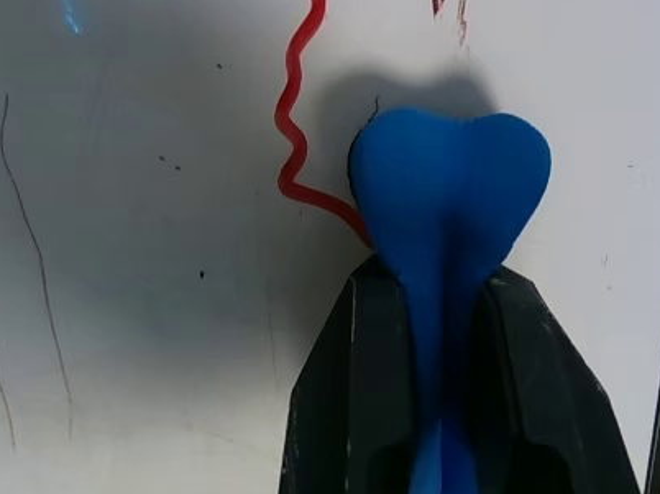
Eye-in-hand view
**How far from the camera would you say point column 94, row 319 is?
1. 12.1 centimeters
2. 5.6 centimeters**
1

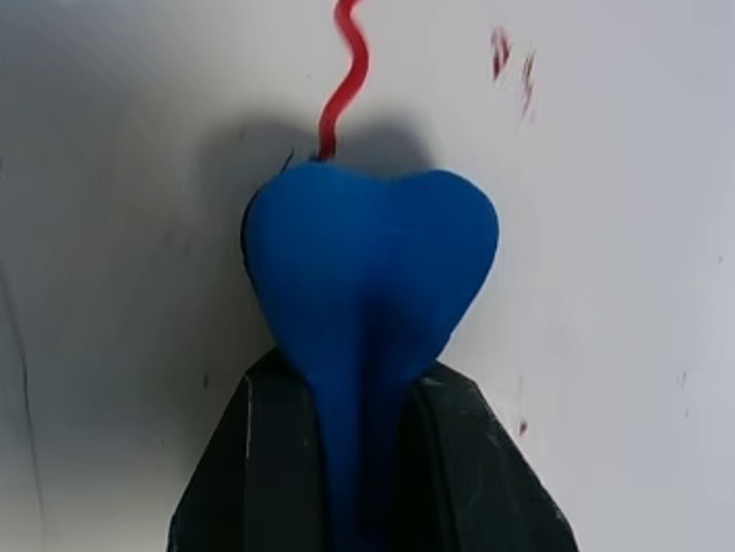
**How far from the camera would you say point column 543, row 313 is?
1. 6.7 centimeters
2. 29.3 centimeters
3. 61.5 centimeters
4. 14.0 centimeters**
4

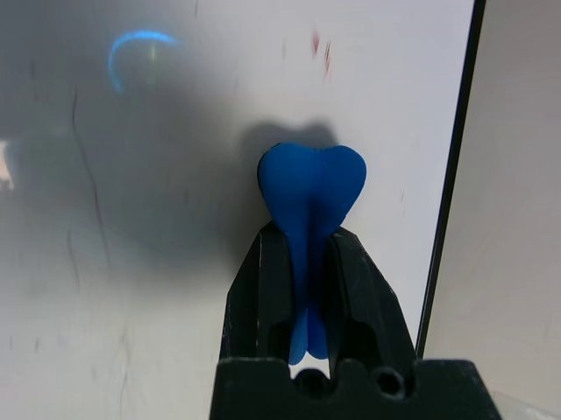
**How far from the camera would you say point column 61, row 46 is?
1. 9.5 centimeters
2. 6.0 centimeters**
1

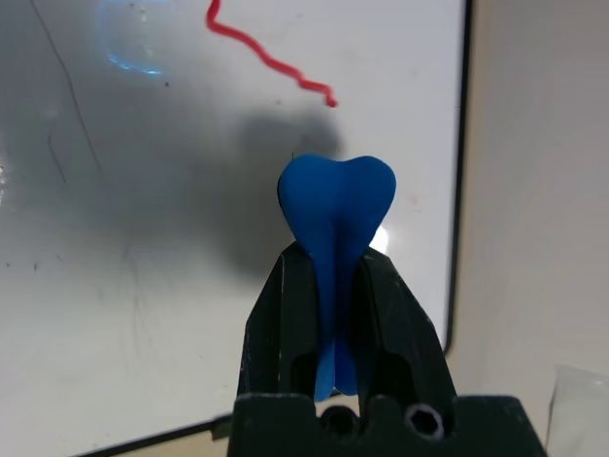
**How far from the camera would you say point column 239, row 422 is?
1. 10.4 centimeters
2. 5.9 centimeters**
2

